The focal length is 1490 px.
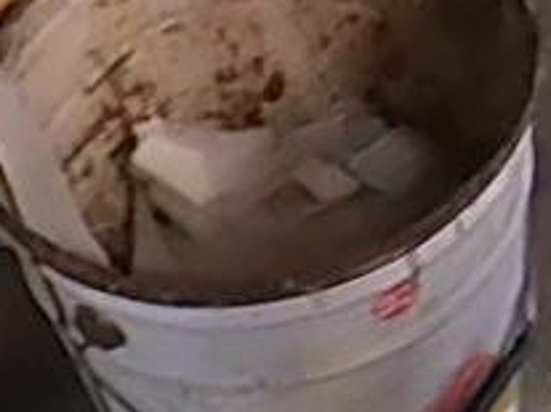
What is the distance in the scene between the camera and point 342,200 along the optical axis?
37.37 inches

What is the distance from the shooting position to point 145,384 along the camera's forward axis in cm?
78.0

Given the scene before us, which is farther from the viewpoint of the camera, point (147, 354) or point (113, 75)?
point (113, 75)

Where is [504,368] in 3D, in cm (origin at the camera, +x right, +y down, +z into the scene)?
(13.6, 9.6, 88.3)

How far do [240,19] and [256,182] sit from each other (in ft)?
0.347

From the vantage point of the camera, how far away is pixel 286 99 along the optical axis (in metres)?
0.988

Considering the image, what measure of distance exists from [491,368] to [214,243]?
7.22 inches

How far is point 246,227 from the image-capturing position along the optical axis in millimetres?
897

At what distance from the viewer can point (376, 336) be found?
74.4 cm

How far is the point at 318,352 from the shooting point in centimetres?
73.5

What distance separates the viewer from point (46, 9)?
0.845m

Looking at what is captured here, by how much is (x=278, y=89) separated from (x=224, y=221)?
0.121 meters

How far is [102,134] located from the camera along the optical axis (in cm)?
95.2

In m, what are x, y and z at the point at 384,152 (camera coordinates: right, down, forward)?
(0.070, -0.034, 0.954)

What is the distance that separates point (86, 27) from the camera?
2.905ft

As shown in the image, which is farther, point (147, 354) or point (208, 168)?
point (208, 168)

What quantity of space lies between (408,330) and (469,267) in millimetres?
46

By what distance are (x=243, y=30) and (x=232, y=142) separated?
0.076 meters

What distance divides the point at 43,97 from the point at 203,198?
0.383 feet

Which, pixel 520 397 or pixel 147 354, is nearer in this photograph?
pixel 147 354

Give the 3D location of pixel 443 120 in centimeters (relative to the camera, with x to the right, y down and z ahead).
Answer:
(10.9, -5.5, 96.6)
